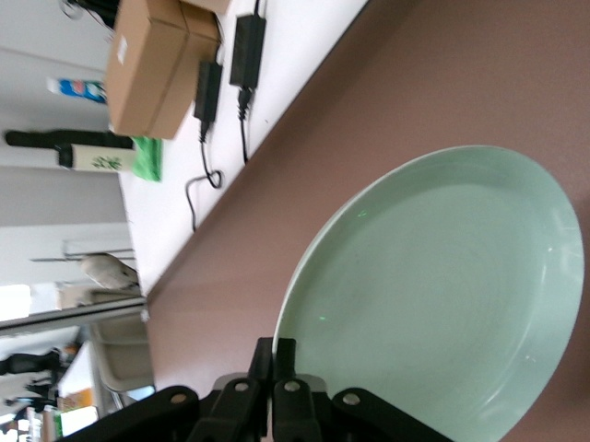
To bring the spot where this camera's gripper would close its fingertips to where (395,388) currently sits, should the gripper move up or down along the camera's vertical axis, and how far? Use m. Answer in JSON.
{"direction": "down", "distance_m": 0.031}

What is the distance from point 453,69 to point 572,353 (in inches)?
9.91

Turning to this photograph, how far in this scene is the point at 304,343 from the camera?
182mm

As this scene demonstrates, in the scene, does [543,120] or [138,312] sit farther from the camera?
[138,312]

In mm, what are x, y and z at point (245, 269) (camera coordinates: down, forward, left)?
(76, 611, 89)

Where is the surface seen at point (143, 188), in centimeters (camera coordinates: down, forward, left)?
(-10.6, 102.4, 44.4)

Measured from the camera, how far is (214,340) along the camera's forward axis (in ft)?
2.356

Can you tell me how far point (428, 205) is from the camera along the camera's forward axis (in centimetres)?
18.2

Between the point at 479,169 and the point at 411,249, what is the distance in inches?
2.05

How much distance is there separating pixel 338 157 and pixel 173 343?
2.296ft

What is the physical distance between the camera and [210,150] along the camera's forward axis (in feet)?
2.293

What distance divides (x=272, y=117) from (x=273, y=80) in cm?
5.4

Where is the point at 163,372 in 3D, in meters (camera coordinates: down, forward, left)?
(0.403, 0.968, 0.366)

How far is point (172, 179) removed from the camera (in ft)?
2.784

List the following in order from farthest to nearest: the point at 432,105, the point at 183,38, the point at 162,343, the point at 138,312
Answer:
1. the point at 138,312
2. the point at 162,343
3. the point at 183,38
4. the point at 432,105

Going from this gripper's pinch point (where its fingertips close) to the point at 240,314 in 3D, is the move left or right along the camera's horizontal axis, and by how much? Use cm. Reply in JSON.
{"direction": "left", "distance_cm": 9.2}

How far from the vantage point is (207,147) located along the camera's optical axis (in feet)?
2.325

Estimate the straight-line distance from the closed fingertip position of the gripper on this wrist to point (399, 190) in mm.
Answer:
100

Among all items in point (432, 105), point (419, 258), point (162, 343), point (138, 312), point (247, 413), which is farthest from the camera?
point (138, 312)

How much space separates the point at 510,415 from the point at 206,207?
2.012ft

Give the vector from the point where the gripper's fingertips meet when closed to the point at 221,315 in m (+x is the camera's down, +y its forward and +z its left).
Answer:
(0.112, 0.524, 0.137)

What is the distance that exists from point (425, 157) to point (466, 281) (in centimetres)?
8.1

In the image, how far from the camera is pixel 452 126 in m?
0.324

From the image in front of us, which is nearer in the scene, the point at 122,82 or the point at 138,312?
the point at 122,82

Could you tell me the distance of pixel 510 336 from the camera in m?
0.216

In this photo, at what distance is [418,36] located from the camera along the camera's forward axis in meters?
0.346

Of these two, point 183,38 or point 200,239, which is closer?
point 183,38
